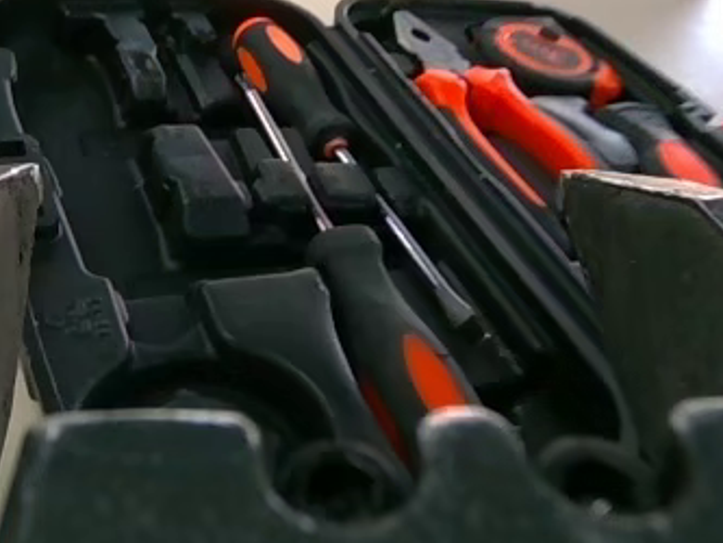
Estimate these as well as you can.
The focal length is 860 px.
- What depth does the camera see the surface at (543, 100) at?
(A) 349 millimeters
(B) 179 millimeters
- A
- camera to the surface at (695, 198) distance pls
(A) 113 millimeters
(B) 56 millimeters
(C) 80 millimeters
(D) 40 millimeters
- C
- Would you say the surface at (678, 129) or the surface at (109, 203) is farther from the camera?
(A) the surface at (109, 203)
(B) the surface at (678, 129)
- B
